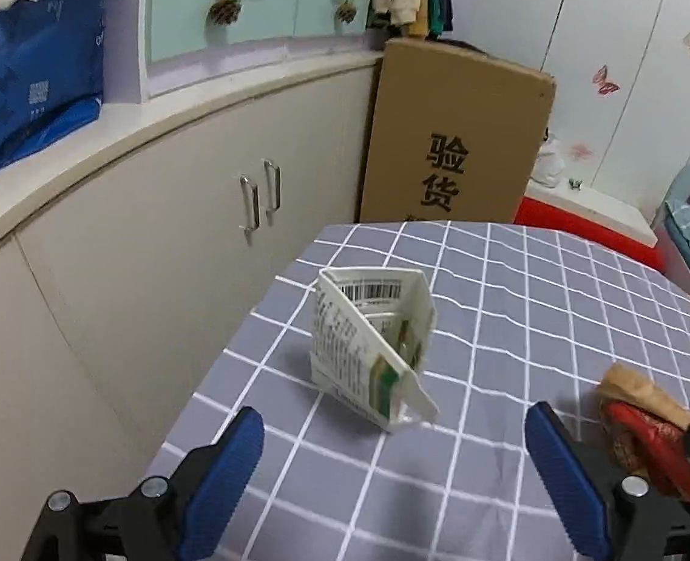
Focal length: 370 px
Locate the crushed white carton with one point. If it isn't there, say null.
[369, 350]
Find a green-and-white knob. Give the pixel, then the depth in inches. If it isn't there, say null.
null
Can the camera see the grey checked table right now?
yes
